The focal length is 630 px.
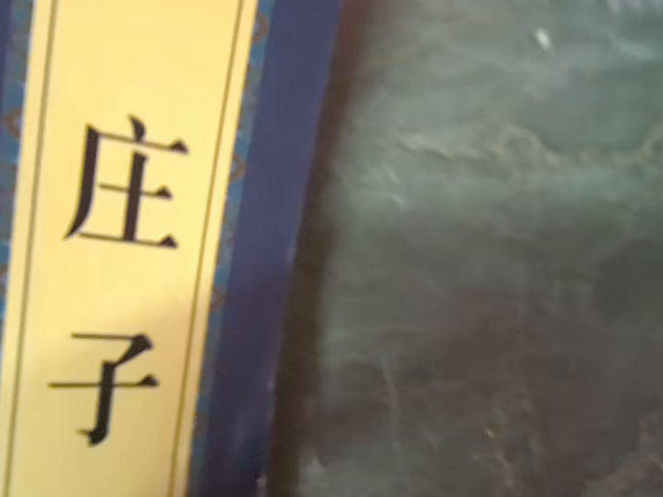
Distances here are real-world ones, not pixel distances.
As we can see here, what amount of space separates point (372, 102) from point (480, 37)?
21mm

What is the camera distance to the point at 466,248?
4.56 inches

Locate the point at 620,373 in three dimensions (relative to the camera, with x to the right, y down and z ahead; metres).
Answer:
(0.047, 0.020, 0.108)

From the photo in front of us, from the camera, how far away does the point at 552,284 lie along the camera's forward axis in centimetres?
11.3

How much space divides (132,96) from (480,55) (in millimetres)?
64

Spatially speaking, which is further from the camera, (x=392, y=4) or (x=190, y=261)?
(x=392, y=4)

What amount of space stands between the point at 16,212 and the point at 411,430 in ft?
0.24

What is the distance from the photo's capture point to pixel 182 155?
93 millimetres

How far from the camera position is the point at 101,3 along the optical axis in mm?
86

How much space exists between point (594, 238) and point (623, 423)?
0.03 meters

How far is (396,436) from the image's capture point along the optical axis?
4.46 inches

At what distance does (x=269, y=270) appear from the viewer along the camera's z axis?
10.3 cm

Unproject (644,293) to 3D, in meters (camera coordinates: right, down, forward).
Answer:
(0.051, 0.008, 0.110)

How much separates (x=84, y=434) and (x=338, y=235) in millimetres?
57

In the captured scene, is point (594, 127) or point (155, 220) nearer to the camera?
point (155, 220)

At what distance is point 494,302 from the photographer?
11.4 cm

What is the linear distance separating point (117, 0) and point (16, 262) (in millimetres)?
36

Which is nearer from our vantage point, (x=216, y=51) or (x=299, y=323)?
(x=216, y=51)

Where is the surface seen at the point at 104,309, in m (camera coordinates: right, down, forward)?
(-0.033, 0.008, 0.088)

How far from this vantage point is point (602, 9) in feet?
0.39

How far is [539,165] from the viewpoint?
0.12 metres
